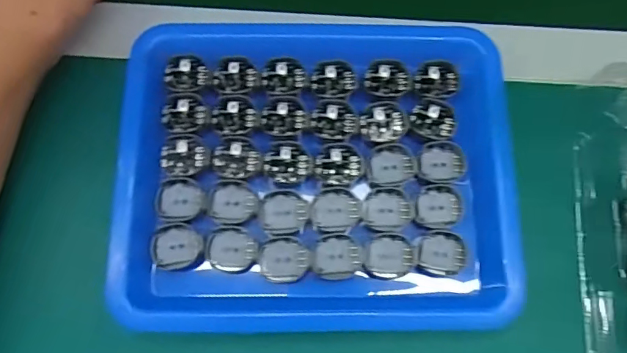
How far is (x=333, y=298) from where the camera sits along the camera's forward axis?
26.6cm

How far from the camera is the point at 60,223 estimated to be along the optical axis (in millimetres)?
292

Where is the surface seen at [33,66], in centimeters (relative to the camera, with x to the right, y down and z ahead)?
(-15.9, -6.3, 26.8)

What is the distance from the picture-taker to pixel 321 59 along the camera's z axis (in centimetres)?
28.9

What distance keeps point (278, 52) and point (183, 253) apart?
0.132 metres

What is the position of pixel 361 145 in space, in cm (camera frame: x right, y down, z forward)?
(2.8, -1.9, 27.9)

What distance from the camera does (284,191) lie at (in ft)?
0.894

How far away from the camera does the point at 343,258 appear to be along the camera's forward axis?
26.5 cm

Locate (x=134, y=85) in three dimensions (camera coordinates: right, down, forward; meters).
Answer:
(-0.102, -0.052, 0.271)

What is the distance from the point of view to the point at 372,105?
284 mm

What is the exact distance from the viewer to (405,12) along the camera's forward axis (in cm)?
87.5

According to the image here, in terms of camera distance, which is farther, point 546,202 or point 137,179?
point 546,202

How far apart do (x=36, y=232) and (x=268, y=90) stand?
0.163 metres

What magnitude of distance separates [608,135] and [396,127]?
13.1cm

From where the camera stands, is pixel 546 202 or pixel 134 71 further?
pixel 546 202

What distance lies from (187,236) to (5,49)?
0.456 feet

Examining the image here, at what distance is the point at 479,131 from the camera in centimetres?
27.3

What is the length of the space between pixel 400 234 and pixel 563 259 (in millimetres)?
110

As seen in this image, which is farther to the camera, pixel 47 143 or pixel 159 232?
pixel 47 143

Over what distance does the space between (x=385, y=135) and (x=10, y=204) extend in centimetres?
22.3

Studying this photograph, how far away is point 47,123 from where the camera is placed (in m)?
0.292
